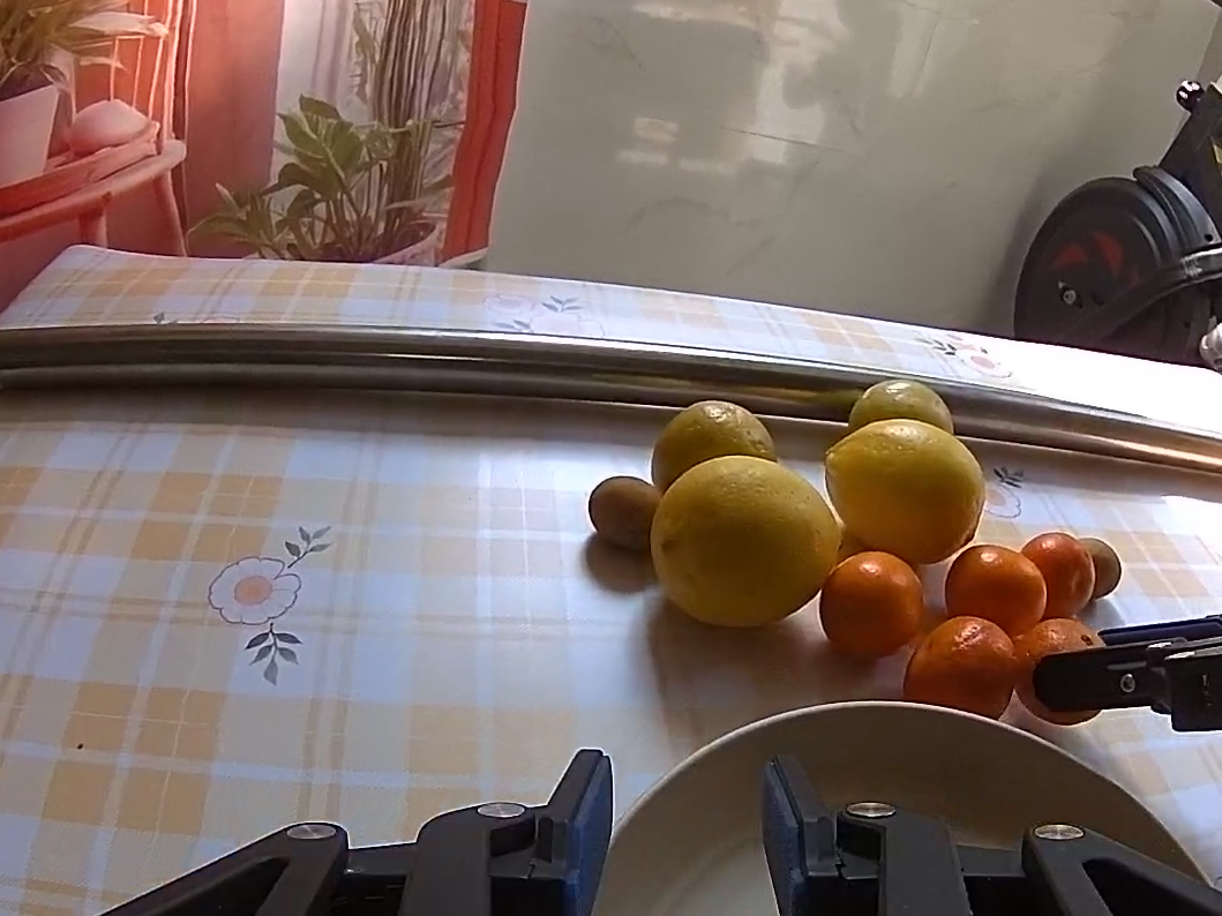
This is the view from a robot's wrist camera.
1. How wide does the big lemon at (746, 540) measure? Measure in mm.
About 57 millimeters.
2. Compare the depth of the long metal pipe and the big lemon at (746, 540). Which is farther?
The long metal pipe.
